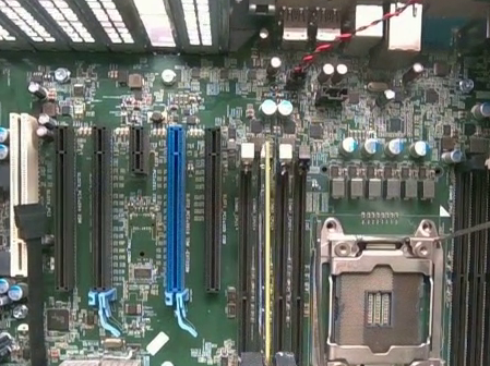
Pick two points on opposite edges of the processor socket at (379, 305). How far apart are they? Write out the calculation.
Actual size ~ 7.7 cm
Edge pixels: (311, 305), (441, 306)
Apparent size = sqrt((441 - 311)**2 + (306 - 305)**2) = 130 px
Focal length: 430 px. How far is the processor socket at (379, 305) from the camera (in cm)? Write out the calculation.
Depth = focal length * actual size / apparent size = 430 * 7.7 / 130 = 25.5 cm
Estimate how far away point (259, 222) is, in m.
0.245
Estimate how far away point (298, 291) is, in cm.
24.7
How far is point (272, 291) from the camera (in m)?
0.247
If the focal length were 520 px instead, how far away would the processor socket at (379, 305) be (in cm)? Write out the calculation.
Depth = focal length * actual size / apparent size = 520 * 7.7 / 130 = 30.8 cm
